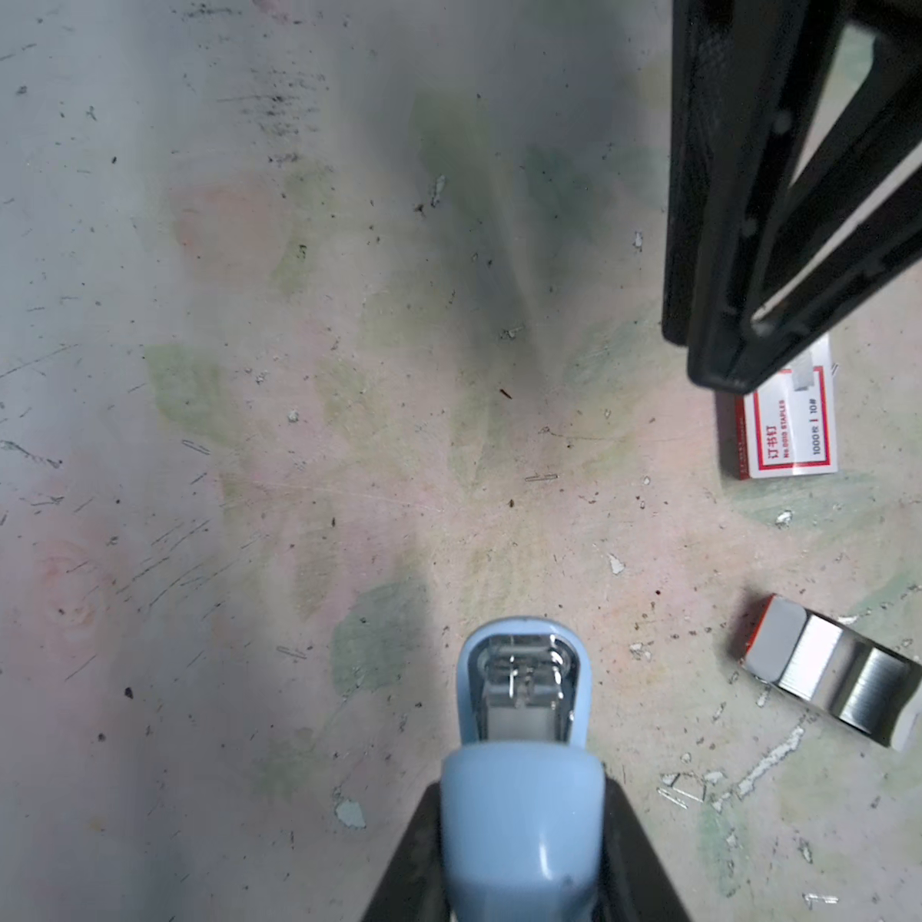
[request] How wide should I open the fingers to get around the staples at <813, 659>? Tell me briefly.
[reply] Looks like 2.9 cm.
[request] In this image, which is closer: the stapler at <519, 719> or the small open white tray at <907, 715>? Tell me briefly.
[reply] The stapler.
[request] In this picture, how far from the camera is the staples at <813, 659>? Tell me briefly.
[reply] 18.3 cm, roughly.
